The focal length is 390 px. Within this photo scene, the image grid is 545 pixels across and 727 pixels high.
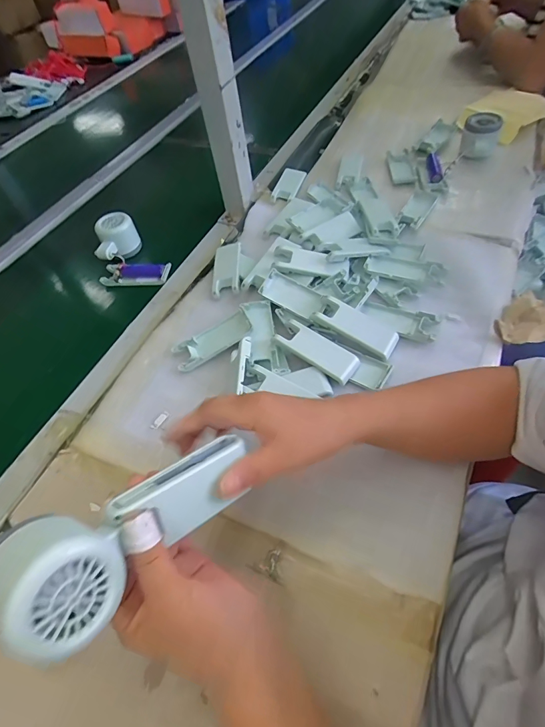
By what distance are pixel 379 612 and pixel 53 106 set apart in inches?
54.79

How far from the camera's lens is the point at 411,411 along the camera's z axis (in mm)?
337

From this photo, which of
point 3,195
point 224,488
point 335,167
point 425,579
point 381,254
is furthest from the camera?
point 3,195

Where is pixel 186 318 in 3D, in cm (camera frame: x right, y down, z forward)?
(-11.5, -6.0, 51.6)

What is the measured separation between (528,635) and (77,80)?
1.604 m

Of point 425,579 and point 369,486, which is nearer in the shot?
point 425,579

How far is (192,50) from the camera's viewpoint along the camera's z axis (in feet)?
1.582

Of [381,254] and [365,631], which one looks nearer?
[365,631]

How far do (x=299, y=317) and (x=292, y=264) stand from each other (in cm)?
7.9

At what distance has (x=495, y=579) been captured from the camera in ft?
1.233

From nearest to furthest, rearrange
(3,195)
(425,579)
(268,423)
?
(268,423) → (425,579) → (3,195)

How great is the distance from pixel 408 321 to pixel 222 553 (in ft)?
1.093

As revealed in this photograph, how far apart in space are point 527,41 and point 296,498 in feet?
3.145

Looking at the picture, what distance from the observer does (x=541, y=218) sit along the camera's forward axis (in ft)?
1.970

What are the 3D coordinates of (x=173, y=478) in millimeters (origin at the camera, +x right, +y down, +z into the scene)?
(-65, 75, 254)

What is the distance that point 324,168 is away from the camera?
73.6 cm

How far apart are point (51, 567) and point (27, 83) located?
142.7 cm

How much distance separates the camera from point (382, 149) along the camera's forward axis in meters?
0.789

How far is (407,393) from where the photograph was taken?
34.4cm

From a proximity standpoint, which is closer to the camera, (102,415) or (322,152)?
(102,415)

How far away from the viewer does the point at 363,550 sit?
34.2 centimetres

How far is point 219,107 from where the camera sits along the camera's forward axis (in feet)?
1.704

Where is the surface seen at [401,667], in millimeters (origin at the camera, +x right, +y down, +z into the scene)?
(99, 234, 298)
